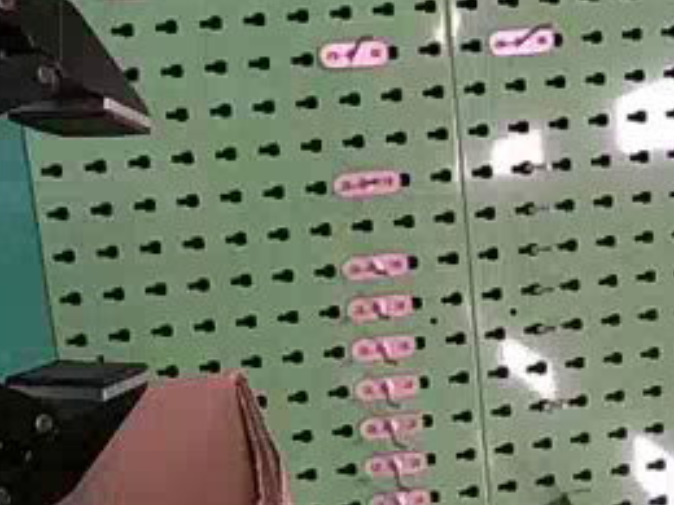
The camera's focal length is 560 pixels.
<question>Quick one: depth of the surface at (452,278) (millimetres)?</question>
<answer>Depth: 660 millimetres.</answer>
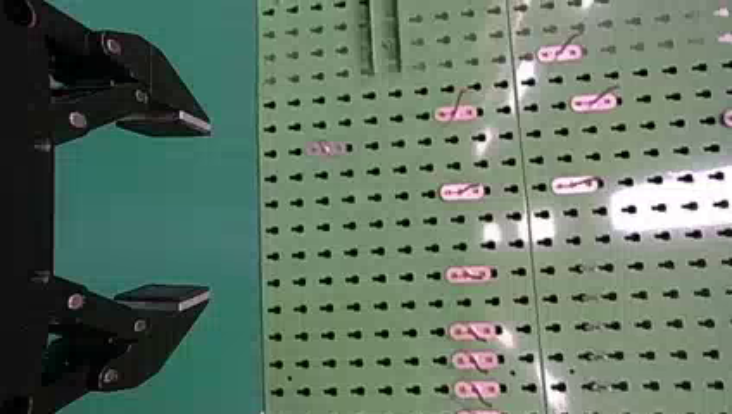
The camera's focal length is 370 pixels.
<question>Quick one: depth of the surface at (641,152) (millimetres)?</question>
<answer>Depth: 645 millimetres.</answer>
